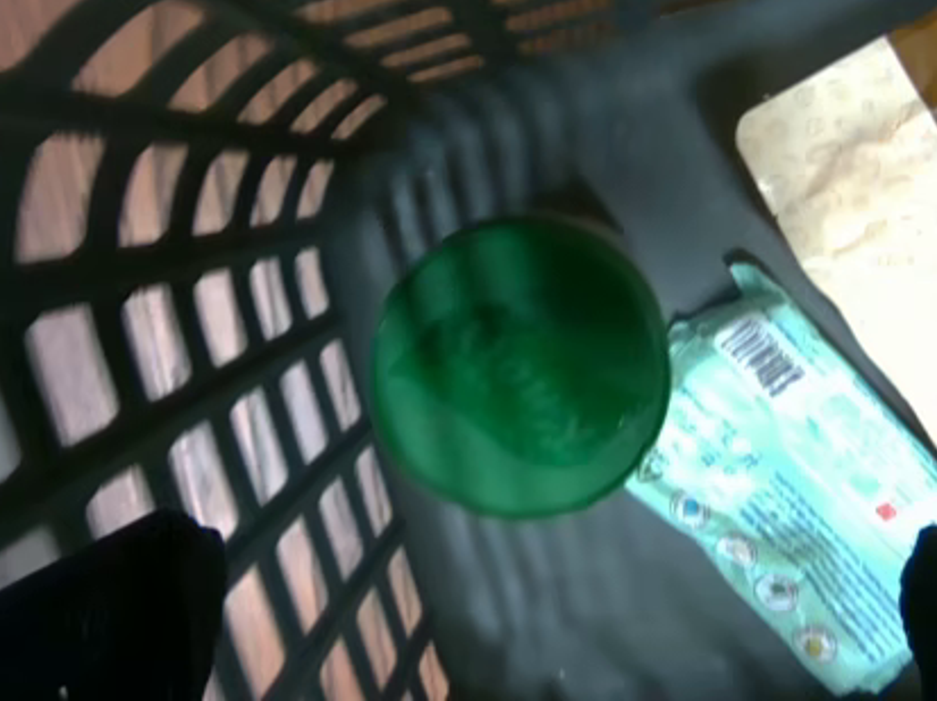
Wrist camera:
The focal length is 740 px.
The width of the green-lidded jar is 6.5 centimeters.
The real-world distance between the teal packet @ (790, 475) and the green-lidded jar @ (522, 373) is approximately 11.3 centimeters.
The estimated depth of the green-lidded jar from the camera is 16.1 centimeters.
